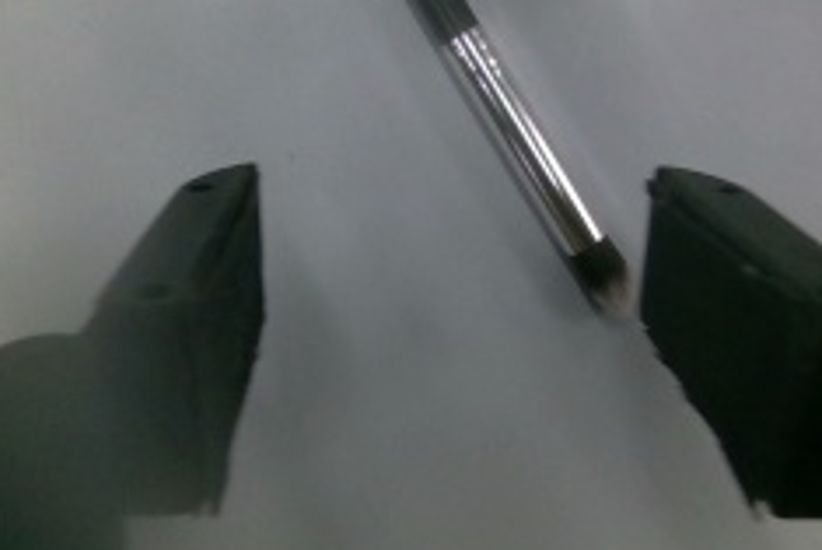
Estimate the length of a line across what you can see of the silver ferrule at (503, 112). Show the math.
Actual size ≈ 4.2 cm
Edges: (459, 36), (582, 248)
Size in the image = √((582 - 459)² + (248 - 36)²) = 245 px
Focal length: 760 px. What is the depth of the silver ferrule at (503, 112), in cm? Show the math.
Distance = focal length · actual size / size in the image = 760 · 4.2 / 245 = 13.0 cm
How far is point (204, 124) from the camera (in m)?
0.131
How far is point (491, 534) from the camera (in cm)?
13.3
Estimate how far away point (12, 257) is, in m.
0.133
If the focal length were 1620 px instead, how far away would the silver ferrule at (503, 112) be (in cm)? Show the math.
Distance = focal length · actual size / size in the image = 1620 · 4.2 / 245 = 27.8 cm
